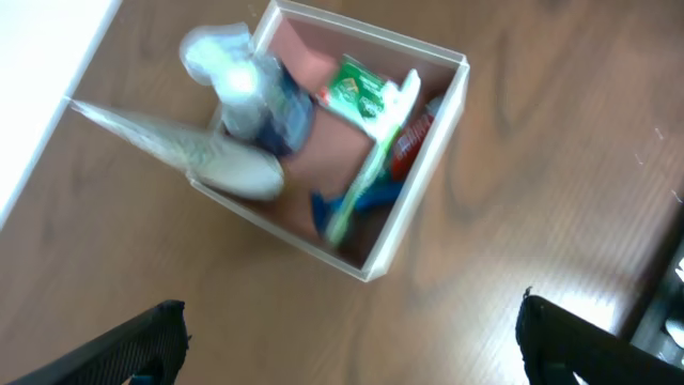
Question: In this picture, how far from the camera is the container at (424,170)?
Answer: Roughly 29.7 centimetres

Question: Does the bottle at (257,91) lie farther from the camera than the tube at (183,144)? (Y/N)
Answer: Y

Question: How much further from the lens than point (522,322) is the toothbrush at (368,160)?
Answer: Roughly 28.0 centimetres

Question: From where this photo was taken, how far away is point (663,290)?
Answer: Roughly 28.6 centimetres

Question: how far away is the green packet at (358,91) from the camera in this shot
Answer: Roughly 35.9 centimetres

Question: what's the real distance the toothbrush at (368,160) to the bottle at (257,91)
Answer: Roughly 13.7 centimetres

